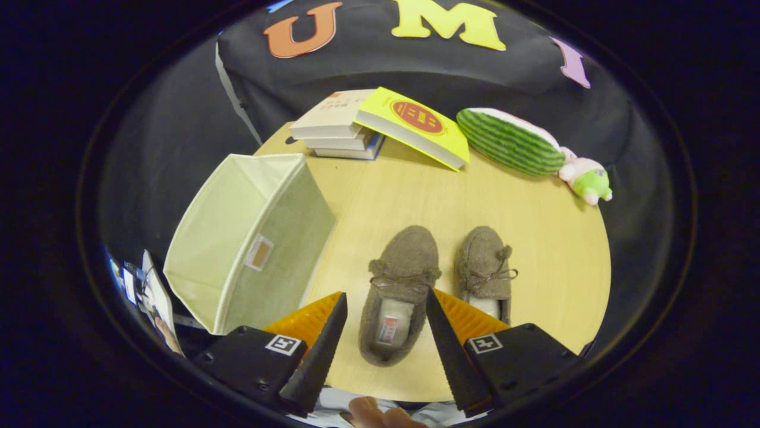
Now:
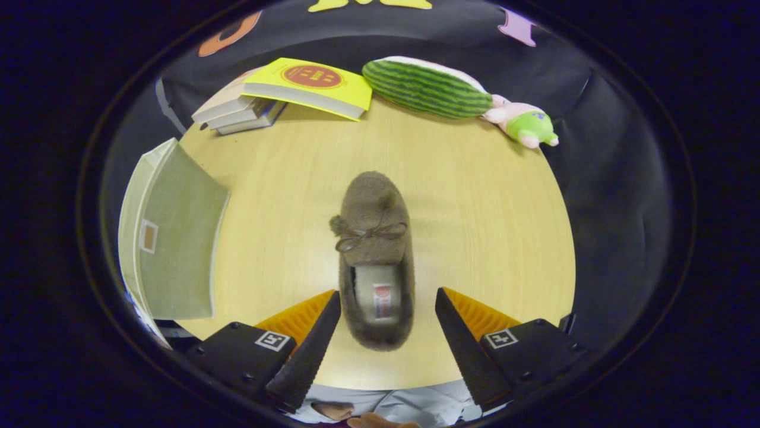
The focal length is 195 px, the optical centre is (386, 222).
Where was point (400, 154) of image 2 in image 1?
[495, 208]
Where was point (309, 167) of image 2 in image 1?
[419, 210]
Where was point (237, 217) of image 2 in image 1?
[341, 245]
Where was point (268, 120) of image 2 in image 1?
[372, 153]
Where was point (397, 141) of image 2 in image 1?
[492, 195]
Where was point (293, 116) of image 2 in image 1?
[394, 154]
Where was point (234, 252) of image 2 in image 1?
[333, 277]
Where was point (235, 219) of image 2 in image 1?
[338, 246]
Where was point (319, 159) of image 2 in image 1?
[428, 203]
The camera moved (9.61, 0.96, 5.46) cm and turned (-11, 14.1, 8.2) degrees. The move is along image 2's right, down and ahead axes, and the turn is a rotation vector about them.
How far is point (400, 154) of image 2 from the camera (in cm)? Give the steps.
In image 1: (495, 208)
Lens distortion: too large to triangulate
Depth: about 33.0 cm
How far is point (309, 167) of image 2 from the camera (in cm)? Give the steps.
In image 1: (419, 210)
Lens distortion: too large to triangulate
Depth: about 30.5 cm
